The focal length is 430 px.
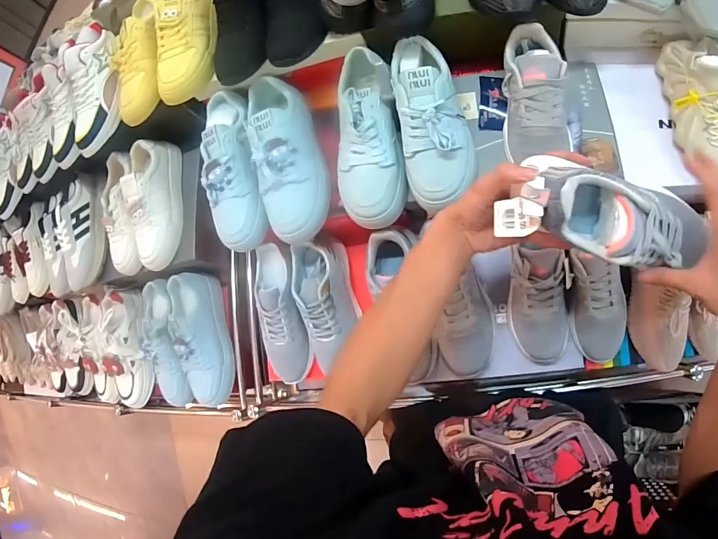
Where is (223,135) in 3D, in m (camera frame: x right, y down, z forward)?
(-0.206, -0.194, 0.590)

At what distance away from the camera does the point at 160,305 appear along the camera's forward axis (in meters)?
0.767

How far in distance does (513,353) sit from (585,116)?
0.381m

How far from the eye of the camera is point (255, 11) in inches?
21.30

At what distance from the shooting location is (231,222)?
625 mm

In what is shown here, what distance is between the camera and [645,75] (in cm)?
50.1

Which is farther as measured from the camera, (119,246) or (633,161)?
(119,246)

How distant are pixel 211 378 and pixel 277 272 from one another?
0.241m

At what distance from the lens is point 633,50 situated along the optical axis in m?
0.519

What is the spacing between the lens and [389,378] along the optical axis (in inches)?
16.84

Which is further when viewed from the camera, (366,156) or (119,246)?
(119,246)

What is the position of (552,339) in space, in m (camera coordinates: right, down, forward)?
(0.279, 0.101, 0.573)

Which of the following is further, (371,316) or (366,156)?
(366,156)

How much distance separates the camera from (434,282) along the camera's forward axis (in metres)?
0.437

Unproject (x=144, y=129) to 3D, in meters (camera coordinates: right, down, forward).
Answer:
(-0.398, -0.248, 0.679)

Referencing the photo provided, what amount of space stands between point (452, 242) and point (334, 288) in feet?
0.881

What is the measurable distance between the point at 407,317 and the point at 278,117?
0.346 m

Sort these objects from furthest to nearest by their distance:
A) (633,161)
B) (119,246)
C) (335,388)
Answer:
1. (119,246)
2. (633,161)
3. (335,388)

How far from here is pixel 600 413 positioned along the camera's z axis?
1.574 ft

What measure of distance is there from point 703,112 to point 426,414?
1.880 feet

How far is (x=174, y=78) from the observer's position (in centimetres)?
56.9

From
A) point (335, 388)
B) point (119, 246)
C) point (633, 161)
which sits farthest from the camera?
point (119, 246)

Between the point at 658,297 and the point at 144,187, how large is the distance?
0.837m
